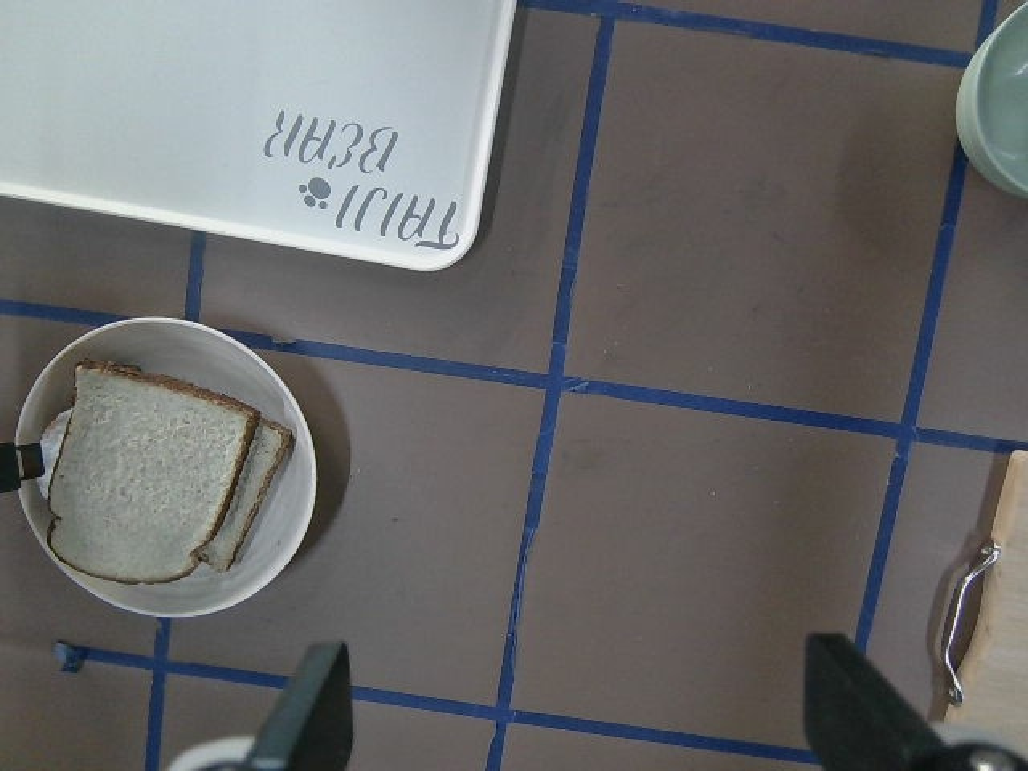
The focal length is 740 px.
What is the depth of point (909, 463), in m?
0.497
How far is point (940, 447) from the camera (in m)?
0.495
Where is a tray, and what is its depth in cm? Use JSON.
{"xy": [318, 127], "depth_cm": 47.8}
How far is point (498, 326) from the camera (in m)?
0.491
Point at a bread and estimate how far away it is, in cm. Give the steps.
Position in the image: (155, 445)
Edge pixels: (120, 580), (171, 378)
Span in pixels = sqrt((171 - 120)^2 + (580 - 378)^2) = 208 px
True span ≈ 13.9 cm
Distance = focal length * true span / span in pixels = 740 * 13.9 / 208 = 49.5 cm
